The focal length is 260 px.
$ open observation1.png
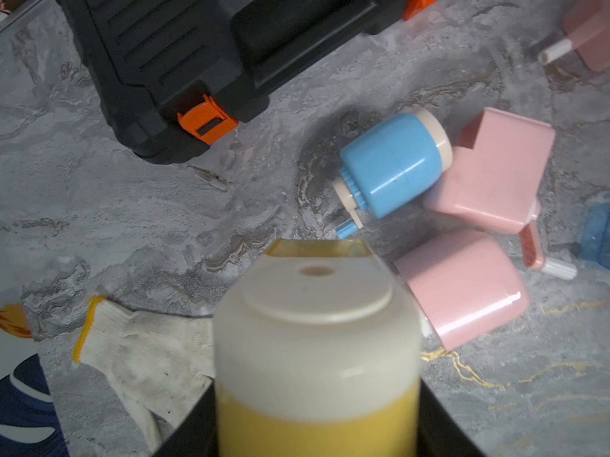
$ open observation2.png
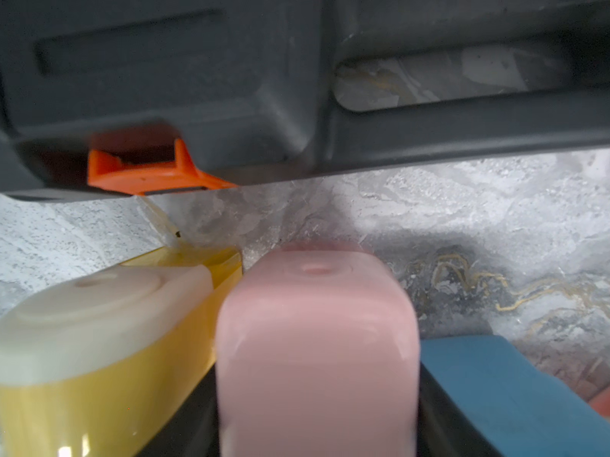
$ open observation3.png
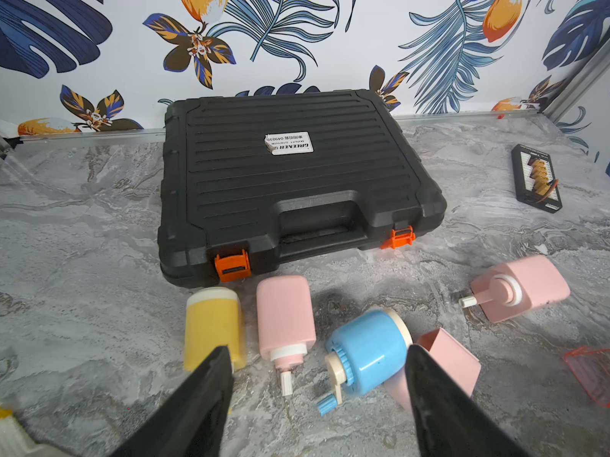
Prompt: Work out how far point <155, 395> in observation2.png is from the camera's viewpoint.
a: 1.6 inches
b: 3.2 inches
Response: b

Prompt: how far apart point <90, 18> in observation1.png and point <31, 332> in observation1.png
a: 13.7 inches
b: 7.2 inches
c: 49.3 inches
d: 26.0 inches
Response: a

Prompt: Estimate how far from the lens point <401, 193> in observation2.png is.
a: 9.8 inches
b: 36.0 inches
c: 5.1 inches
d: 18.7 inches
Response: c

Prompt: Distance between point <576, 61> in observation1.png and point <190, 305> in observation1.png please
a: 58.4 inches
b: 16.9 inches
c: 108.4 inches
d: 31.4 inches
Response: b

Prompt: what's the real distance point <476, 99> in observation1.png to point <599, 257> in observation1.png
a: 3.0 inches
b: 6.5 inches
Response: b

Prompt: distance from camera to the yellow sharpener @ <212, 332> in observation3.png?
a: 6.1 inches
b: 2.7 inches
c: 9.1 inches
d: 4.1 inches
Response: c

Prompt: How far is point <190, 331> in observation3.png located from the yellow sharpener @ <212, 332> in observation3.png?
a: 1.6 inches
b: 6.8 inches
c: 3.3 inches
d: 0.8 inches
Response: d

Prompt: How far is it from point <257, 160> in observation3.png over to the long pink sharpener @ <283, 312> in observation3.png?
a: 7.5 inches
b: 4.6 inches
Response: a

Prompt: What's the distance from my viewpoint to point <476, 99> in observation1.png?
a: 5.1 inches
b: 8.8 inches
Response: b

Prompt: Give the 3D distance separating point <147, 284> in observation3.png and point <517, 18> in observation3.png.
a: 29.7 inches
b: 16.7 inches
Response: a

